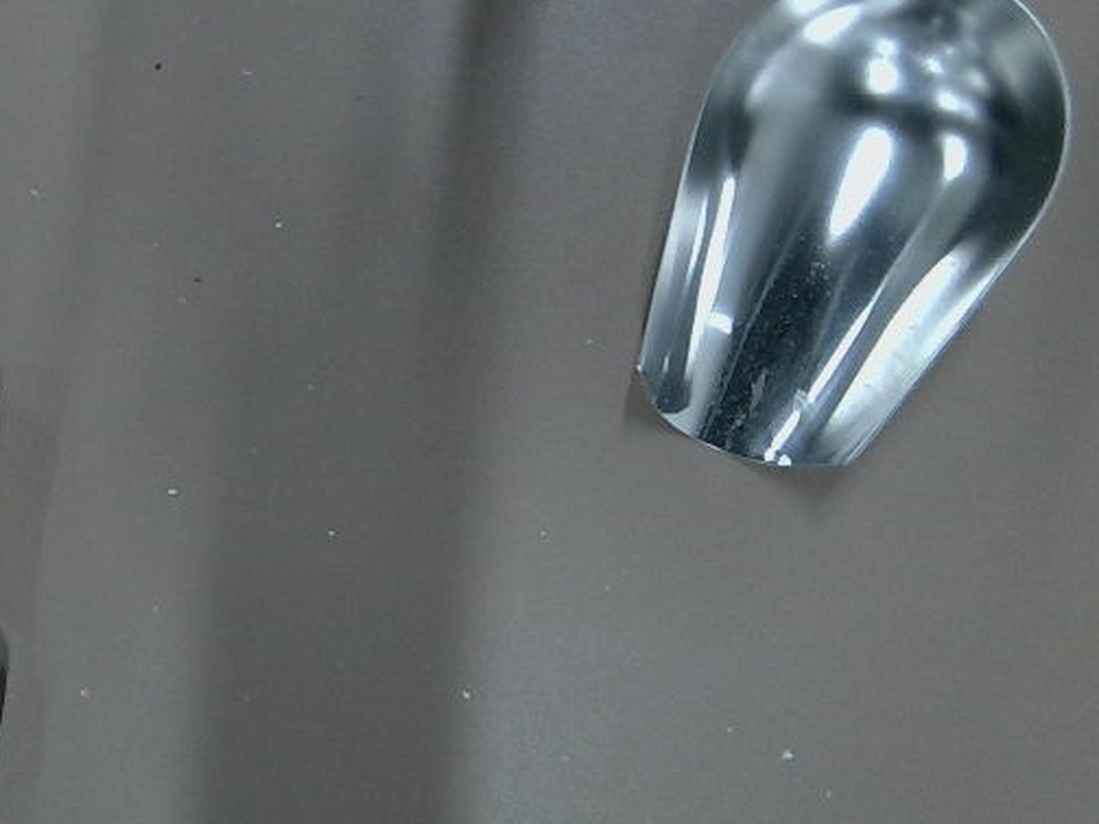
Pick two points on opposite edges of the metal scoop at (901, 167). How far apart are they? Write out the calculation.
Real span ~ 10.0 cm
Edge pixels: (733, 46), (1016, 250)
Span in pixels = sqrt((1016 - 733)**2 + (250 - 46)**2) = 349 px
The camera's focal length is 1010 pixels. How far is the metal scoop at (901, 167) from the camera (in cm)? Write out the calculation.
Depth = focal length * real span / span in pixels = 1010 * 10.0 / 349 = 28.9 cm
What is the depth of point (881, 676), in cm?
31.7
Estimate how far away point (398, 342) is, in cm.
33.3
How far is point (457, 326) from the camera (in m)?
0.331
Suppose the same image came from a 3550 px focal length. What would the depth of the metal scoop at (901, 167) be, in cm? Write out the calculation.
Depth = focal length * real span / span in pixels = 3550 * 10.0 / 349 = 101.7 cm
